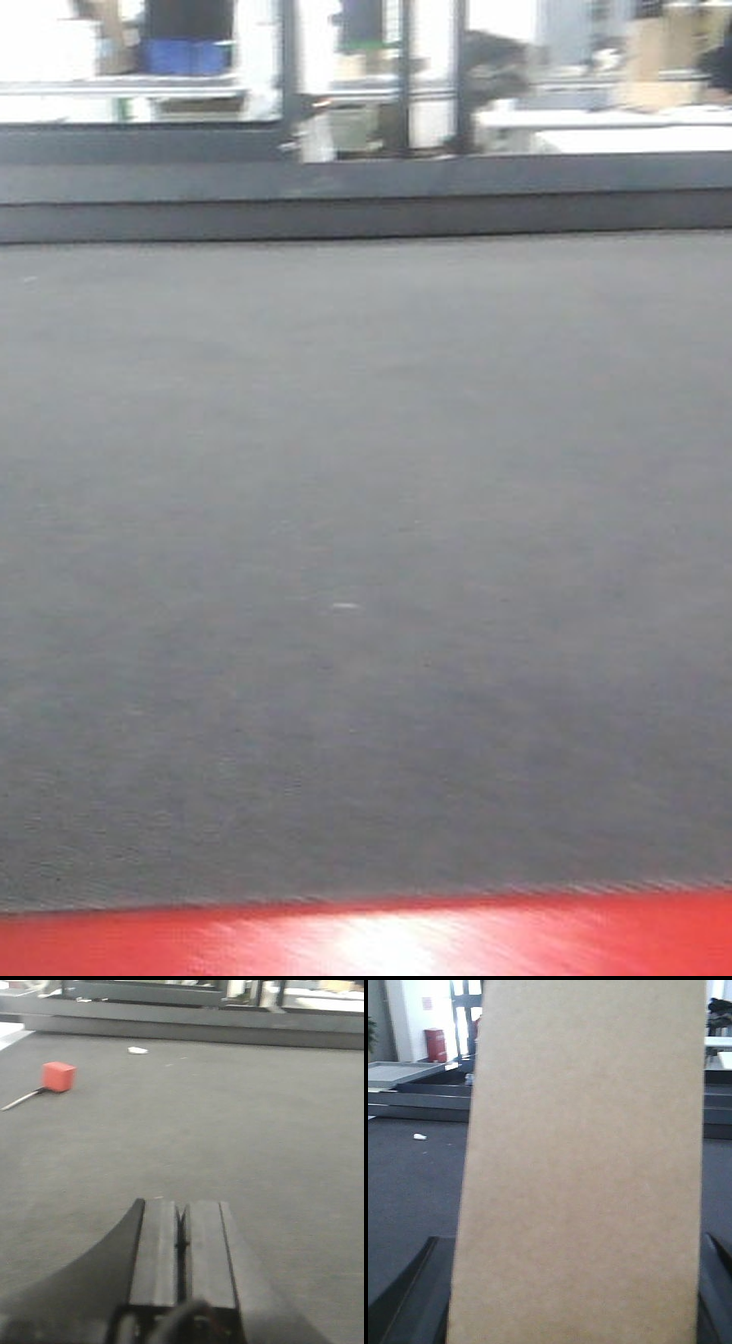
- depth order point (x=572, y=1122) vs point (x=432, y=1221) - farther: point (x=432, y=1221)
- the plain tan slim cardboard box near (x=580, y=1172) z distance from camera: 9.0 centimeters
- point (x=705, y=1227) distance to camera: 64.6 centimeters
